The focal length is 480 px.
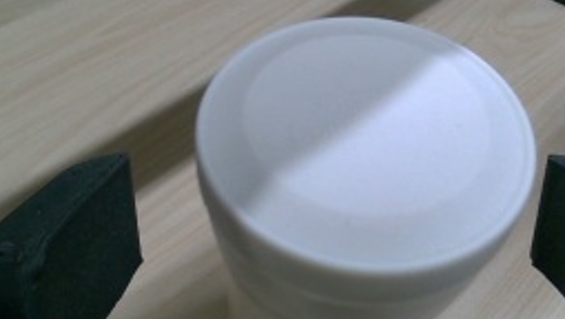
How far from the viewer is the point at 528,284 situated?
0.199 m

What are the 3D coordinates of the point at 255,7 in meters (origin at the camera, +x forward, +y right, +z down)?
(0.318, -0.017, -0.100)

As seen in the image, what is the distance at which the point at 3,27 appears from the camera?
0.983 ft

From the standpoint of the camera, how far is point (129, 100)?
0.262 m

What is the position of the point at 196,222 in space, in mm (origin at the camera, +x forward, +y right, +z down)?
(215, -38, 28)

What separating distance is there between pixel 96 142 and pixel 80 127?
0.015 m

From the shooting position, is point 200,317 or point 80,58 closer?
point 200,317

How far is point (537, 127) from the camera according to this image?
25.5cm

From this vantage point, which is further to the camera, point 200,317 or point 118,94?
point 118,94

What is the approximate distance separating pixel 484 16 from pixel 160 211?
24.5cm

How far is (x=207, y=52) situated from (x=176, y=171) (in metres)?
0.090

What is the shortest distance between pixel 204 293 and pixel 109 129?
10.5cm

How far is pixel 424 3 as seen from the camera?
32.5cm

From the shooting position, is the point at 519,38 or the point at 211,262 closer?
the point at 211,262

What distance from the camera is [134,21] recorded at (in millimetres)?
308

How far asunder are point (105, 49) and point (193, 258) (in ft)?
0.501

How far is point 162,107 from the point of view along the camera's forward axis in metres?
0.260

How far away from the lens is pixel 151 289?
196 mm

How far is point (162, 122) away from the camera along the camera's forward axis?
25.3 cm

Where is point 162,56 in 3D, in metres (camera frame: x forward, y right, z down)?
(0.286, -0.071, -0.061)

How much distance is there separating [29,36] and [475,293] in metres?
0.285
